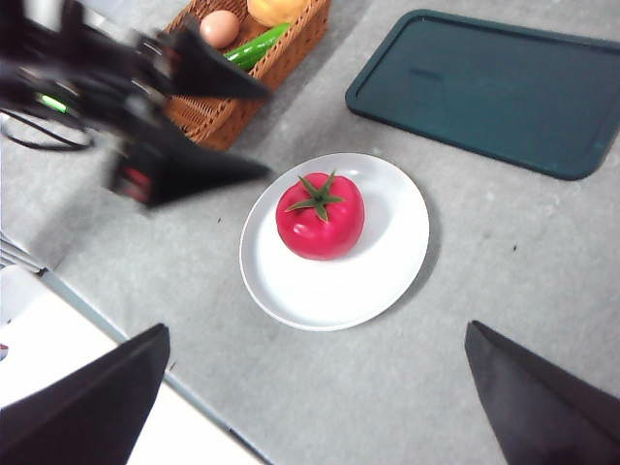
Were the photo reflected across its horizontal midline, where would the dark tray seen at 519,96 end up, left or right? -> right
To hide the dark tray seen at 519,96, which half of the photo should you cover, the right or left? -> right
